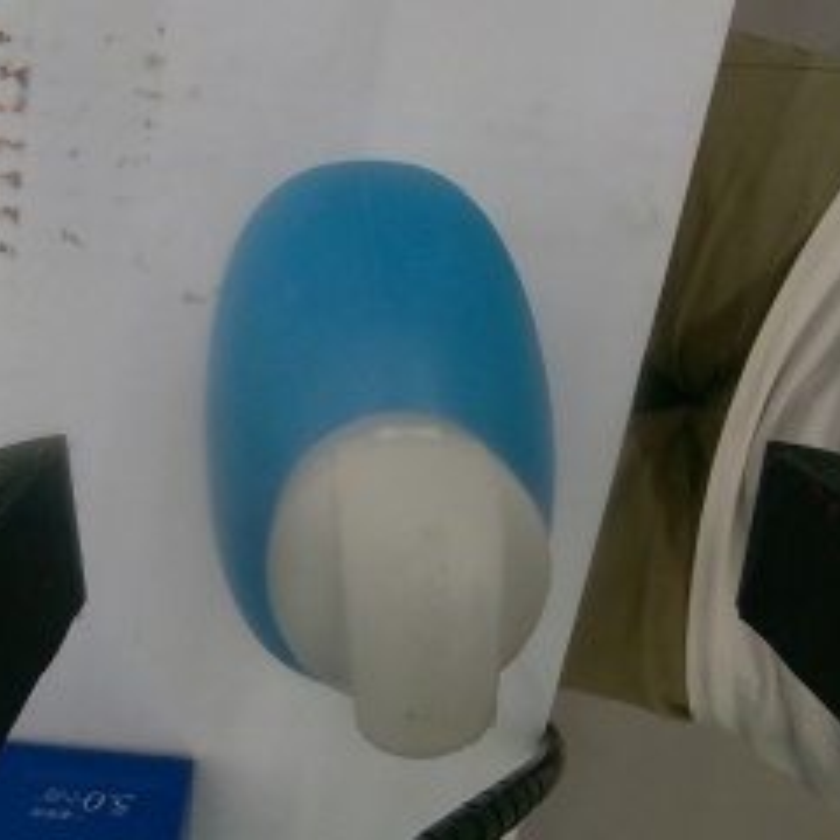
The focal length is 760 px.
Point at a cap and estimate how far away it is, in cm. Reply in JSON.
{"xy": [414, 582], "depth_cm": 8.0}
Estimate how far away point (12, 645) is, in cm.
8.1
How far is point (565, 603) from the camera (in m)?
0.306
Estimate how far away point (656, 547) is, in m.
0.402
